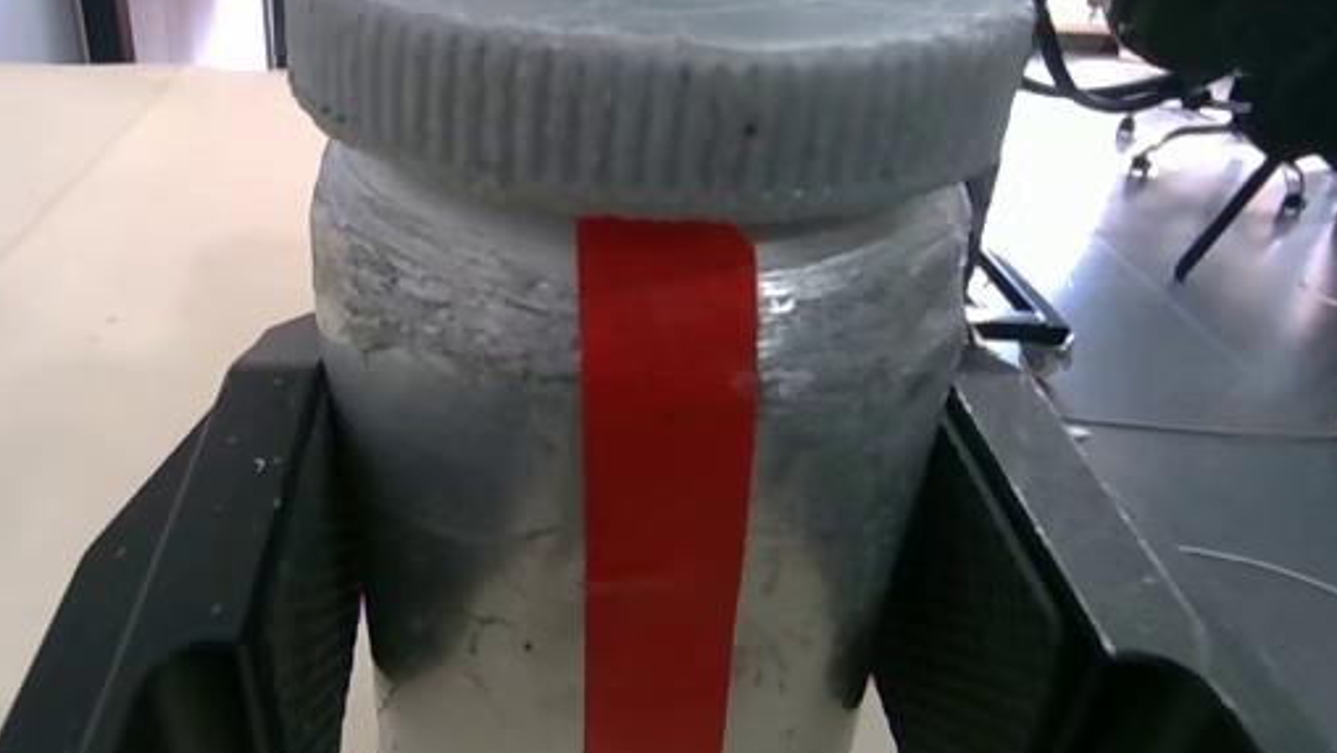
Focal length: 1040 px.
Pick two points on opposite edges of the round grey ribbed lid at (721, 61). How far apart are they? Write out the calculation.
Physical size: about 4.5 cm
Edge pixels: (288, 31), (1016, 83)
Size in pixels = sqrt((1016 - 288)^2 + (83 - 31)^2) = 730 px
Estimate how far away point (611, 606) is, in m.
0.066
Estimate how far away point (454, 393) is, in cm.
6.3
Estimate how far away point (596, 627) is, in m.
0.067
